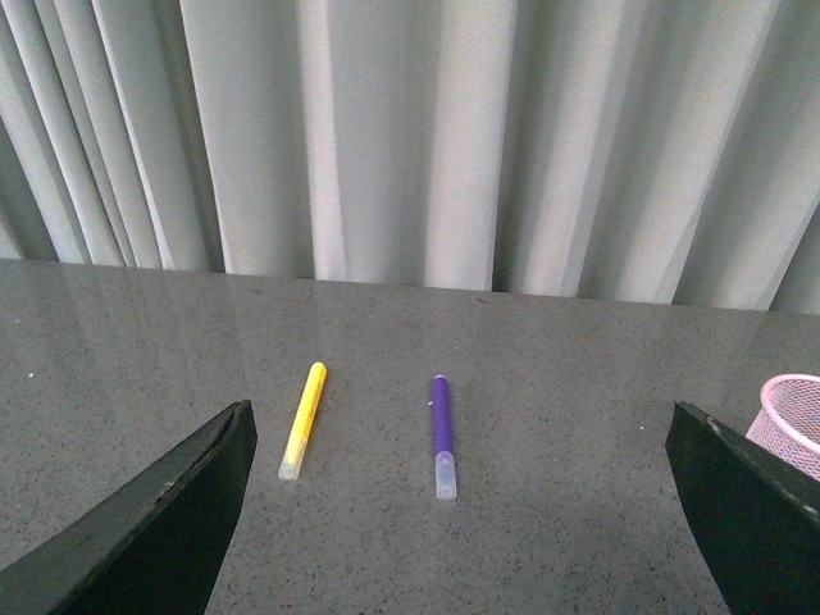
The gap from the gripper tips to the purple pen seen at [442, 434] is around 34.2 cm.
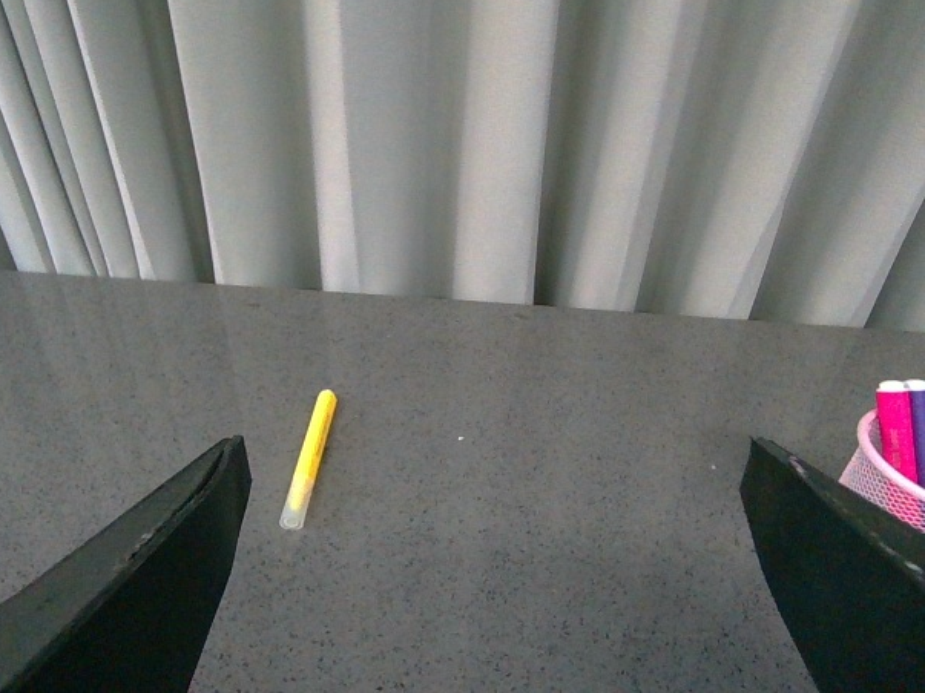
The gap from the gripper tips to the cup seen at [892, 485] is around 33.5 cm.
